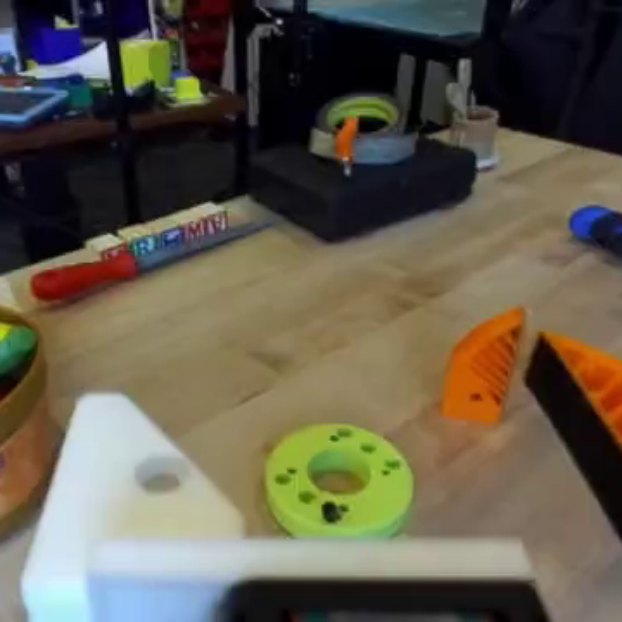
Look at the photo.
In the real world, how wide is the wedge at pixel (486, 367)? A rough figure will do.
4 cm wide.
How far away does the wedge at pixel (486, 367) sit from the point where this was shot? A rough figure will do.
Depth: 42 cm.
